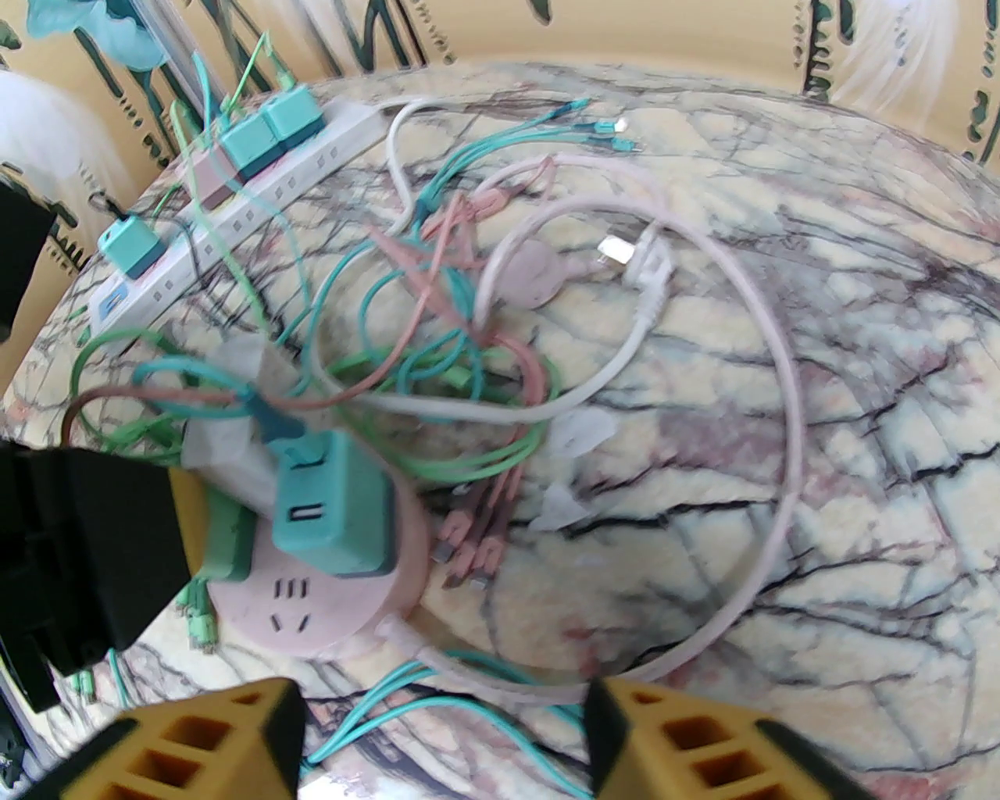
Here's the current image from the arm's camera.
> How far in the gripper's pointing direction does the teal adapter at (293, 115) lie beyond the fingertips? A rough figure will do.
around 366 mm
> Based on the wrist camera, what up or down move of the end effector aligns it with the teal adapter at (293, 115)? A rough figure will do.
up 127 mm
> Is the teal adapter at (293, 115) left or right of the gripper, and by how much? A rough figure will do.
left 127 mm
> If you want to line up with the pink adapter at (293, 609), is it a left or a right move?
left
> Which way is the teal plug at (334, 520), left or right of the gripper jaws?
left
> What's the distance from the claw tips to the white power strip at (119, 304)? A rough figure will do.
around 391 mm
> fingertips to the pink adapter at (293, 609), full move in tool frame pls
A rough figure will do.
left 63 mm, down 70 mm, forward 71 mm
